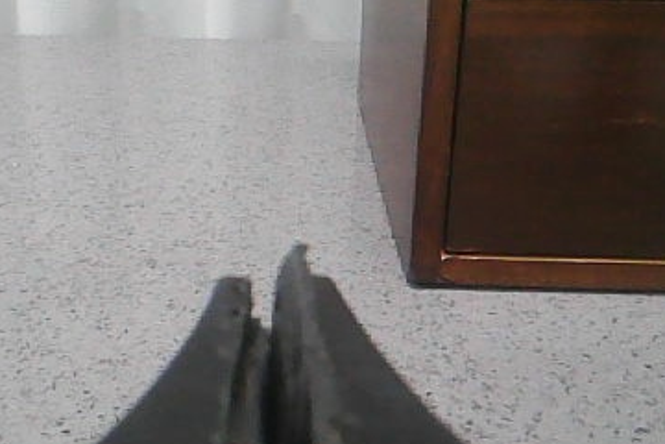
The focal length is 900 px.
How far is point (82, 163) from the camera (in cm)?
48.3
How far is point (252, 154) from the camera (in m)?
0.499
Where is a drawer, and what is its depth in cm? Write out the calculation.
Position in the image: (643, 130)
Edge pixels: (655, 259), (661, 2)
Size in the image = √((661 - 655)² + (259 - 2)²) = 257 px
Physical size ≈ 9.9 cm
Depth = focal length · physical size / size in the image = 900 · 9.9 / 257 = 34.7 cm
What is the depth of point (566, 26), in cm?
32.1
